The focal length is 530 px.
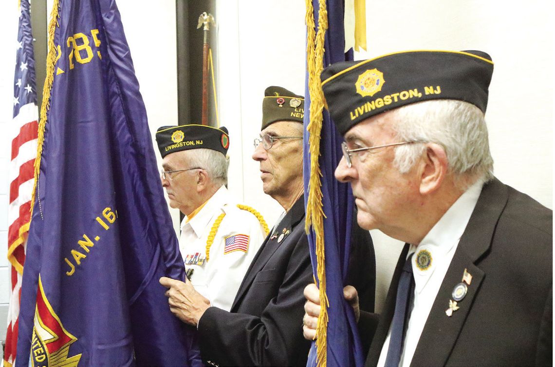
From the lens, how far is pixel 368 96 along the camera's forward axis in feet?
3.43

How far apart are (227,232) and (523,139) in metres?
1.32

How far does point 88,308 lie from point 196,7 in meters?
3.50

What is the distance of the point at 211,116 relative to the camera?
4.21 meters

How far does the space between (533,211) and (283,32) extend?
1987mm

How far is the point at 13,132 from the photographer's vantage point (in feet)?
9.48

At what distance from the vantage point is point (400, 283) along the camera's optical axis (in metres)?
1.13

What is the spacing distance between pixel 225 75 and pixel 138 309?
7.97 ft

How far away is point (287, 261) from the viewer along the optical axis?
63.7 inches

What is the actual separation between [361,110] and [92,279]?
3.02 ft

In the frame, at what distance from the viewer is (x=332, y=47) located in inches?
48.5

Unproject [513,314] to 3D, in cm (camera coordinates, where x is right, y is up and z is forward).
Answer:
(40, -22, 89)

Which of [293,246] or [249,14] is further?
[249,14]

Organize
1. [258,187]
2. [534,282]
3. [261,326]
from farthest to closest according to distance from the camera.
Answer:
[258,187]
[261,326]
[534,282]

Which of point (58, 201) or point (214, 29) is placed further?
point (214, 29)

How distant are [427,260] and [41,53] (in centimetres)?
359

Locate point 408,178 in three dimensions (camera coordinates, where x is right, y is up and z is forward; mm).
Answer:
(255, 10, 1026)

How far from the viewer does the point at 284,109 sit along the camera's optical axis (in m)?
2.03

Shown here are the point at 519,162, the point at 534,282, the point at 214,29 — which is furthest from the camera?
the point at 214,29

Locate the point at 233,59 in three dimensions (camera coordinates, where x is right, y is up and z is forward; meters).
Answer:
(-0.30, 0.83, 3.55)

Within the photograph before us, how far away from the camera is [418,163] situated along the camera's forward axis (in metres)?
1.01

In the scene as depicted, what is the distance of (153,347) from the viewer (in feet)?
5.17
